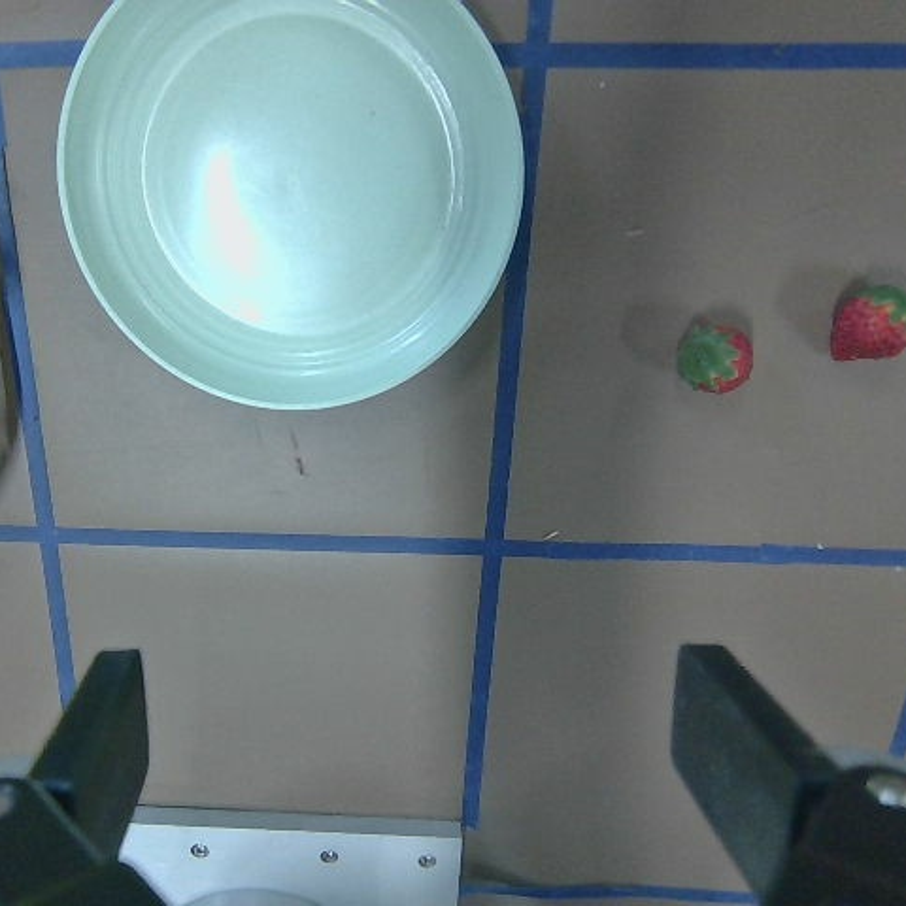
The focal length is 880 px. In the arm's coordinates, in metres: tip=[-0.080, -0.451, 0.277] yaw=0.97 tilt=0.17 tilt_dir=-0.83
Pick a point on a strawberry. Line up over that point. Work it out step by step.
Strawberry: pixel (878, 319)
Where the gripper would land: (404, 324)
Offset right in the picture ≈ 0.205 m
Offset up in the picture ≈ 0.001 m
Picture right, in the arm's axes = (cos(yaw), sin(yaw)) = (cos(0.97), sin(0.97)) = (0.565, 0.825)
Picture up, in the arm's axes = (-sin(yaw), cos(yaw)) = (-0.825, 0.565)
Move = offset right × picture right + offset up × picture up = 0.205 × (0.565, 0.825) + 0.001 × (-0.825, 0.565) = (0.115, 0.170) m
Target = tip + move = (-0.080, -0.451) + (0.115, 0.170) = (0.035, -0.281) m
Length of the move = √(0.115² + 0.170²) = 0.205 m
Already lined up (within 0.02 m)? 0.205 ≥ 0.02, so no
